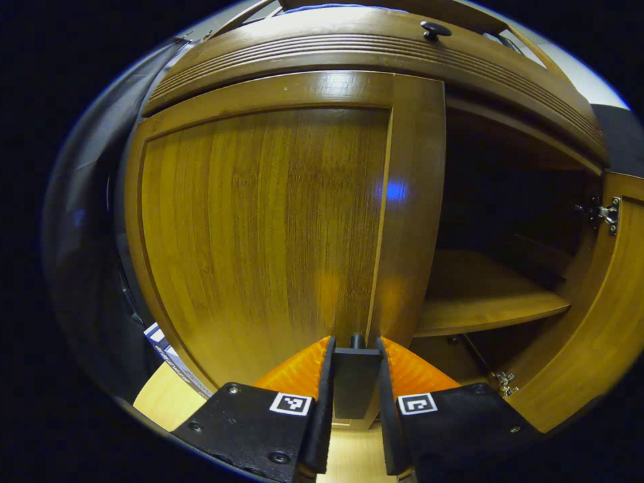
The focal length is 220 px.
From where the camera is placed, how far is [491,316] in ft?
0.500

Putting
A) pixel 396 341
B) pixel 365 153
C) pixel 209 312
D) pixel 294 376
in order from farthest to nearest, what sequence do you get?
pixel 209 312 → pixel 396 341 → pixel 365 153 → pixel 294 376

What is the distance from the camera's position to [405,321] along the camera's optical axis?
5.36 inches

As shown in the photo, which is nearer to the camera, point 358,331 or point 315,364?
point 315,364

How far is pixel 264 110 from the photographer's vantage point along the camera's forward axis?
114 millimetres

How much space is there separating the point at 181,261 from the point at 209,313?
5.8cm

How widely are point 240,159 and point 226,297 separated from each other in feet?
0.389

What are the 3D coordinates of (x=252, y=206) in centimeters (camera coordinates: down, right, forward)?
(-2.5, -4.6, 13.4)

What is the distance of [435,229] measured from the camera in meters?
0.117

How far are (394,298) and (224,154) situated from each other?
16.1 cm

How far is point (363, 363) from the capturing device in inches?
4.43

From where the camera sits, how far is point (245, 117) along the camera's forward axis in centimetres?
11.7

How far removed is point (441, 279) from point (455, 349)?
1.034 ft

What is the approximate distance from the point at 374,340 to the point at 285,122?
181 millimetres

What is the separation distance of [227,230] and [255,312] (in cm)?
7.4

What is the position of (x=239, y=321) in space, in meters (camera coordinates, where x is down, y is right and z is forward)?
(0.076, -0.073, 0.164)

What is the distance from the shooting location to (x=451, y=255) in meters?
0.368

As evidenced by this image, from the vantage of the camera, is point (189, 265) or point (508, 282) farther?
point (508, 282)

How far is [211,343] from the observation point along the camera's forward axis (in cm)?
18.3

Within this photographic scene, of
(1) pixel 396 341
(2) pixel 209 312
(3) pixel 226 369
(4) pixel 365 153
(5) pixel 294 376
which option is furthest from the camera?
(3) pixel 226 369

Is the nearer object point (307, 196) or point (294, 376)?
point (294, 376)

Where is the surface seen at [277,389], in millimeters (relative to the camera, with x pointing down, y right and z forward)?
(77, -25, 76)

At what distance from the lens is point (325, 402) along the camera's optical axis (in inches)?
2.56
